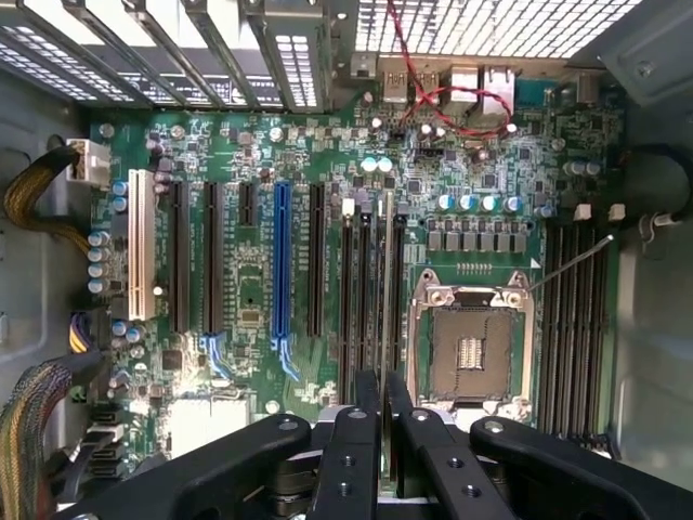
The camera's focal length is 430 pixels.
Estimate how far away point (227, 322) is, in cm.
26.1
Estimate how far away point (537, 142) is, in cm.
25.8
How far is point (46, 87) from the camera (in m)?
0.218
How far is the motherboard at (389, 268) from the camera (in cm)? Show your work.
Physical size ~ 31.1 cm
Endpoints: (92, 292), (609, 251)
Apparent size = sqrt((609 - 92)**2 + (292 - 251)**2) = 519 px
Depth = focal length * physical size / apparent size = 430 * 31.1 / 519 = 25.8 cm
